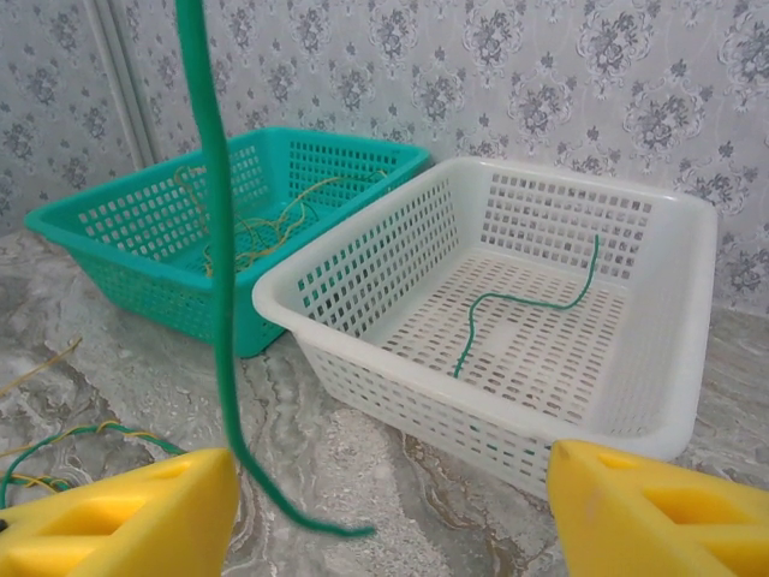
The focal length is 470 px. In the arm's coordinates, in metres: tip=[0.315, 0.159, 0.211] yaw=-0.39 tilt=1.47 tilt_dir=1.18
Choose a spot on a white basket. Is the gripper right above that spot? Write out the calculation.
White basket: pixel (375, 297)
Spot straight below the gripper: below the picture
Error right in the picture ≈ -0.012 m
Error up in the picture ≈ 0.296 m
Picture right, in the arm's axes = (cos(yaw), sin(yaw)) = (cos(-0.39), sin(-0.39)) = (0.925, -0.380)
Picture up, in the arm's axes = (-sin(yaw), cos(yaw)) = (0.380, 0.925)
Move = error right × picture right + error up × picture up = -0.012 × (0.925, -0.380) + 0.296 × (0.380, 0.925) = (0.101, 0.278) m
Goal = tip + move = (0.315, 0.159) + (0.101, 0.278) = (0.416, 0.437) m
Length of the move = √(0.101² + 0.278²) = 0.296 m
Lined up (within 0.02 m)? 0.296 ≥ 0.02, so no
